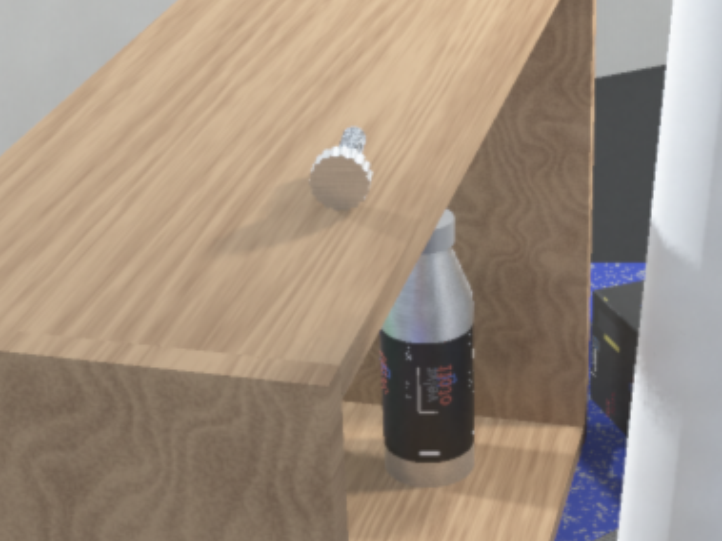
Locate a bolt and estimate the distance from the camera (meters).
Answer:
(341,172), 0.548 meters

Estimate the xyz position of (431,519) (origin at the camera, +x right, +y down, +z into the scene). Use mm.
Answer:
(36, 126, 903)

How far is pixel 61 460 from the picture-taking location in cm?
49.1

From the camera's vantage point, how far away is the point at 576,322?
94.8cm

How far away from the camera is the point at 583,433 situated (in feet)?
3.205

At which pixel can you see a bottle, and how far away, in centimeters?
(429, 370), 89.6 centimeters

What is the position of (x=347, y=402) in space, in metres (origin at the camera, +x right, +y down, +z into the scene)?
(-0.008, 0.075, 1.008)

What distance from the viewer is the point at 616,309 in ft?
3.181

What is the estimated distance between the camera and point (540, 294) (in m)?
0.946

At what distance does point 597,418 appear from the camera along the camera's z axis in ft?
3.297

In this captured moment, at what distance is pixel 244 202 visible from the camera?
0.563 meters

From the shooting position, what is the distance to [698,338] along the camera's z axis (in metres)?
0.557
